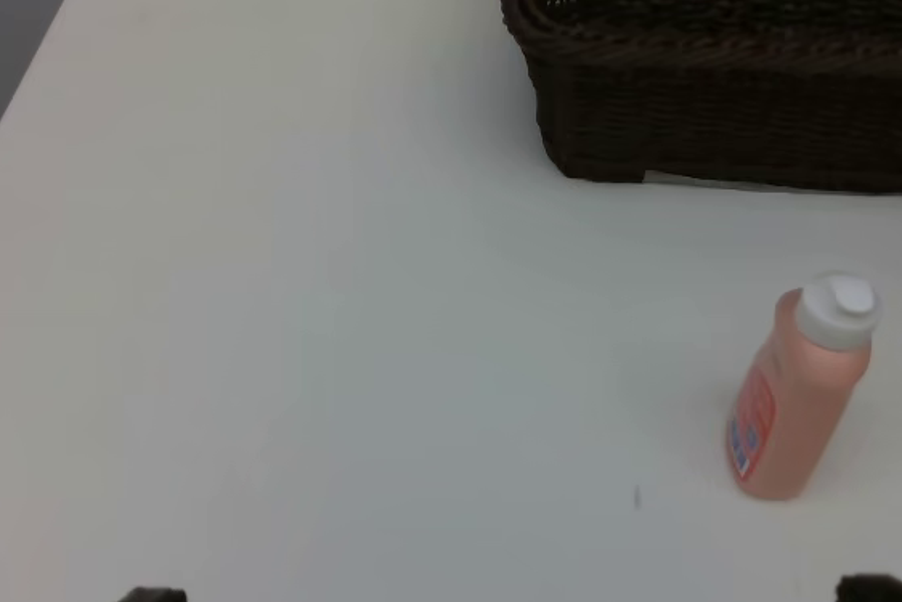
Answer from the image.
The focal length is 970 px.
The distance from the camera to the pink bottle is 13.5 in.
Along the camera's viewing axis, the dark brown basket is 18.0 in out.
The Euclidean distance from the pink bottle at [806, 370] to the dark brown basket at [814, 87] measures 7.1 in.
The width across the pink bottle works out to 1.5 in.
